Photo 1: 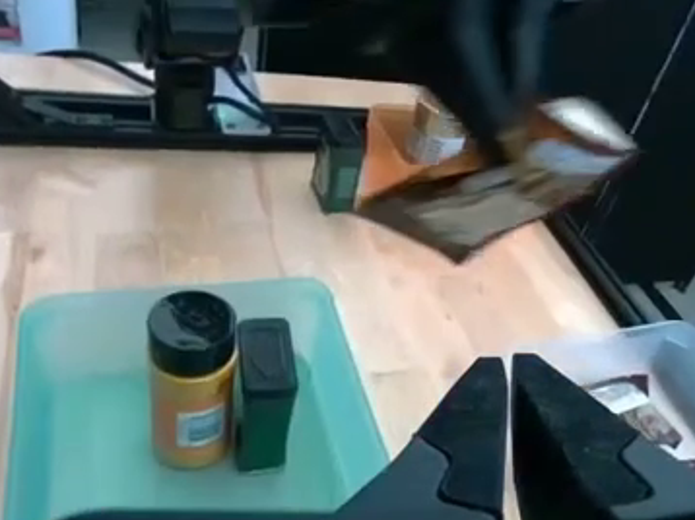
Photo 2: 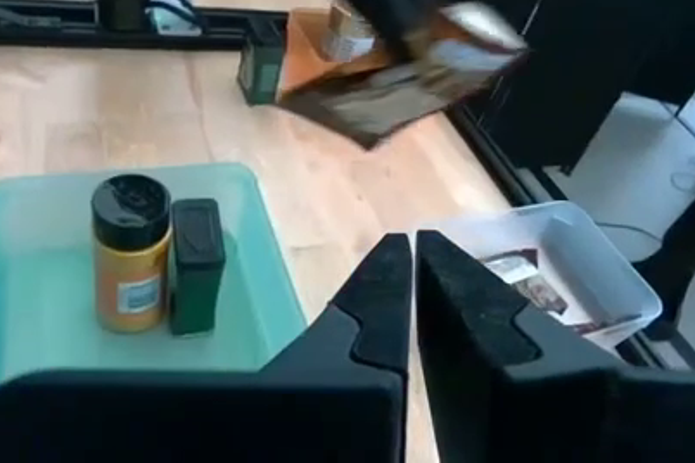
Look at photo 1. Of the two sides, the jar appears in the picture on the left.
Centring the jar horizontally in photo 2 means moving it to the right.
